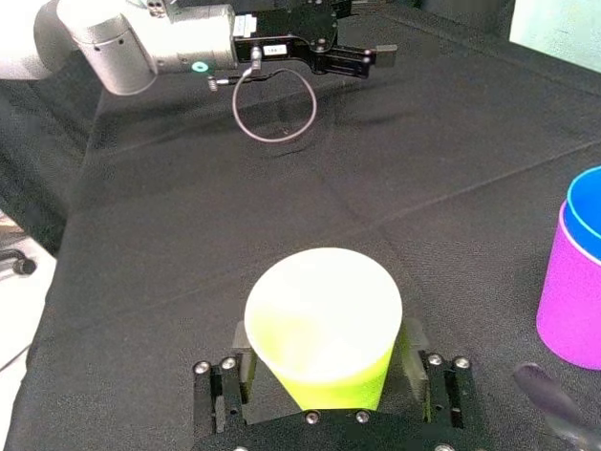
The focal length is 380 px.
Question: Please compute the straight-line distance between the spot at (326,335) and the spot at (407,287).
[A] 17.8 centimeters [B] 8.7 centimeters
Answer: [B] 8.7 centimeters

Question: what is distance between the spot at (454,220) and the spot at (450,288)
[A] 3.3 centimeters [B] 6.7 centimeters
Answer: [B] 6.7 centimeters

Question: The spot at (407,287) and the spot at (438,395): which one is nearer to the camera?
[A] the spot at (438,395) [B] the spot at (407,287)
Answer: [A] the spot at (438,395)

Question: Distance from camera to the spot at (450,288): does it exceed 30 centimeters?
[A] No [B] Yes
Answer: [A] No

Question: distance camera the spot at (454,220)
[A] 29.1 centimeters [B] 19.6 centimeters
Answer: [A] 29.1 centimeters

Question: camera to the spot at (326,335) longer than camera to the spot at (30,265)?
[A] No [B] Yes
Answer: [A] No

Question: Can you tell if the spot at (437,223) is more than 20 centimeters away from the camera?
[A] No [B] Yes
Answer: [B] Yes

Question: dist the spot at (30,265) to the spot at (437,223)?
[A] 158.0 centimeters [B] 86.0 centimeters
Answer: [A] 158.0 centimeters

